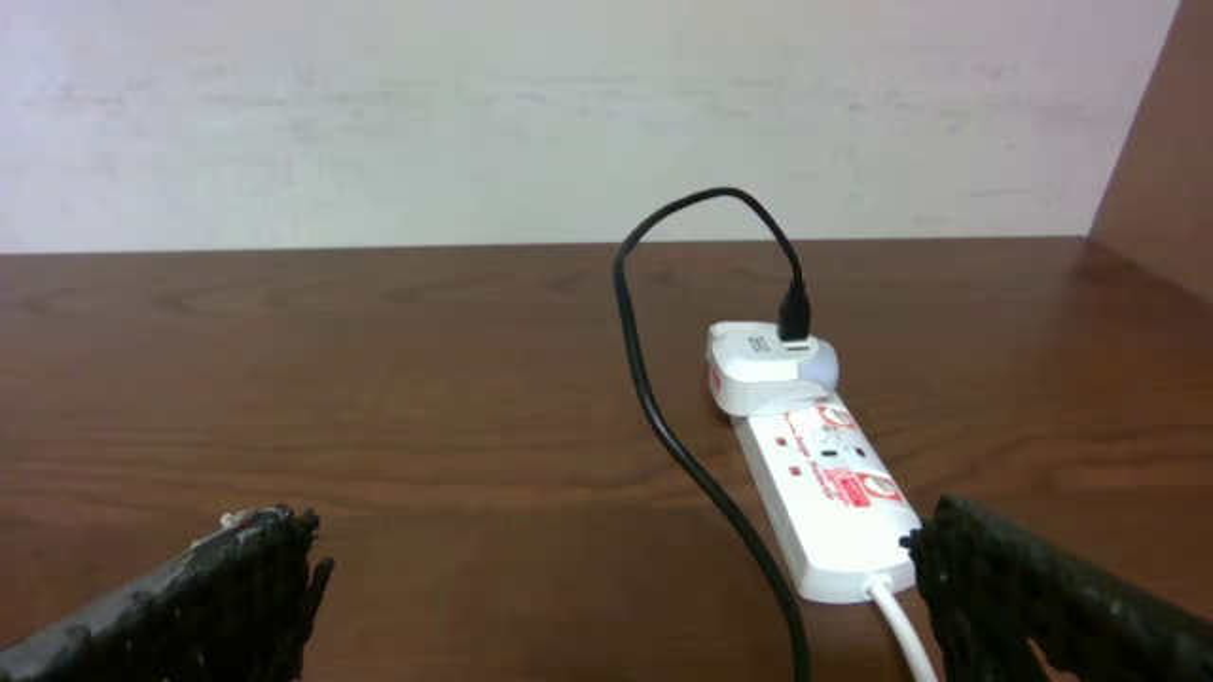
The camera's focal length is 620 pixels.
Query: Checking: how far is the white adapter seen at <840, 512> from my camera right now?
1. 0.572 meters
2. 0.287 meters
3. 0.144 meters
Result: 2. 0.287 meters
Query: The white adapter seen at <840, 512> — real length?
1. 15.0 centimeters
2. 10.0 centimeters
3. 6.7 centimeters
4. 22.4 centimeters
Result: 1. 15.0 centimeters
